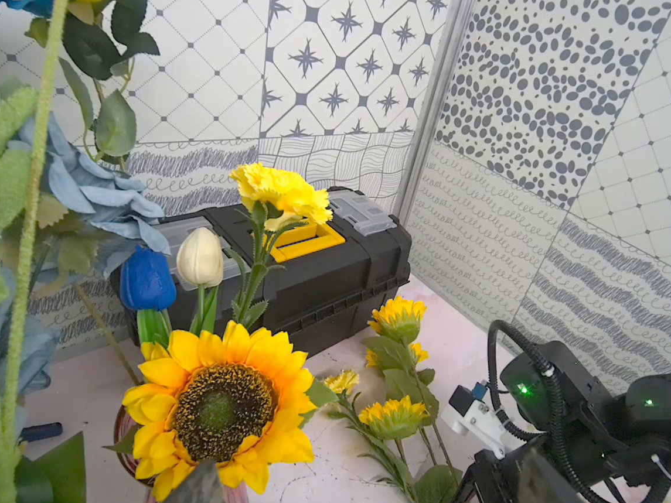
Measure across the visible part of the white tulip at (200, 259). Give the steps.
True size ≈ 4.3 cm
Edge pixels: (200, 227), (200, 285)
Size in pixels = 285 − 227 = 58 px
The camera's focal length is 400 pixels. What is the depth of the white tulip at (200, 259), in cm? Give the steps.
Distance from the camera = focal length × true size / size in pixels = 400 × 4.3 / 58 = 29.7 cm
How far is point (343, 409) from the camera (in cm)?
57.2
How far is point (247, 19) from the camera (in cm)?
51.0
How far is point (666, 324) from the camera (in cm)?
62.6
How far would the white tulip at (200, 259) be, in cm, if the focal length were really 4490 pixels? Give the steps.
Distance from the camera = focal length × true size / size in pixels = 4490 × 4.3 / 58 = 332.9 cm
